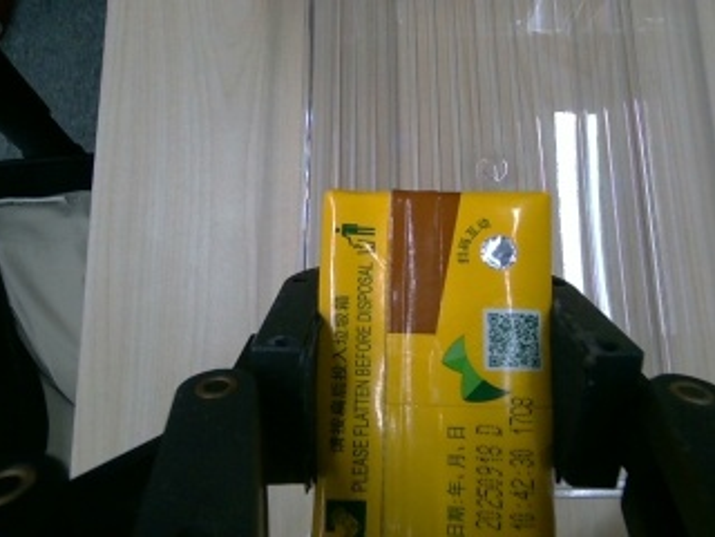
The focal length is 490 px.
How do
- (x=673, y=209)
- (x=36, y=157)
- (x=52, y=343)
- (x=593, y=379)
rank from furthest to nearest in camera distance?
1. (x=36, y=157)
2. (x=52, y=343)
3. (x=673, y=209)
4. (x=593, y=379)

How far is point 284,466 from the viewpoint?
0.069 m

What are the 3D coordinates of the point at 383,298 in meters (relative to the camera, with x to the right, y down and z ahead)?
(0.004, 0.004, 0.071)

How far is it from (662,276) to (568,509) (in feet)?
0.373

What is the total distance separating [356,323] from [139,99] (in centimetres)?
23.7

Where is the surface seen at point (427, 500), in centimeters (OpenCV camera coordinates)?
(1.0, 3.2, 6.7)

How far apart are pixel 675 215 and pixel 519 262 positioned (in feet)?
0.668

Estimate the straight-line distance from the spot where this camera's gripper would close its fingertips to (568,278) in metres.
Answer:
0.141

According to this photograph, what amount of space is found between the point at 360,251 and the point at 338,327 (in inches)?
0.46

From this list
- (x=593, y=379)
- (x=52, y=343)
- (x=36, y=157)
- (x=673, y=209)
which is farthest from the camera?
(x=36, y=157)

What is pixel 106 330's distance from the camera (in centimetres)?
23.3

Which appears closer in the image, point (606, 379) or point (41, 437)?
point (606, 379)

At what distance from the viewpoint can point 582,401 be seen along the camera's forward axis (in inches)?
2.44

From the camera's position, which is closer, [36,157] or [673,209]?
[673,209]

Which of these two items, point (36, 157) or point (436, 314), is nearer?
point (436, 314)

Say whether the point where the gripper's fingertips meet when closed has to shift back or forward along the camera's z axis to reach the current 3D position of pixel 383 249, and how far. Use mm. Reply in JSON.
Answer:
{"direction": "back", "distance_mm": 40}

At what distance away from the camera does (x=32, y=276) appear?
1.079 feet

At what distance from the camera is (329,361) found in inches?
2.78

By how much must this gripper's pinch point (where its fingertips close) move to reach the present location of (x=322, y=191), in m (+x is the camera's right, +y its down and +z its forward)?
(-0.030, -0.044, 0.128)

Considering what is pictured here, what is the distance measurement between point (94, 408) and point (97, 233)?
0.083 meters

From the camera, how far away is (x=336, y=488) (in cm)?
6.9

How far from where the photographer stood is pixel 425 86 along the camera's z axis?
0.814 feet

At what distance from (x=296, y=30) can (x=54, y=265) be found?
0.727 ft

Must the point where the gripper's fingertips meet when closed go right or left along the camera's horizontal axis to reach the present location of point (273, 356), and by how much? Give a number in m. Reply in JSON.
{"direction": "left", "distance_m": 0.024}

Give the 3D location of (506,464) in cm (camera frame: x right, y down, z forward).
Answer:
(2.1, 2.7, 6.7)

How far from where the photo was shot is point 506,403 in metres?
0.068

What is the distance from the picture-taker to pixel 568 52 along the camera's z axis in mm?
247
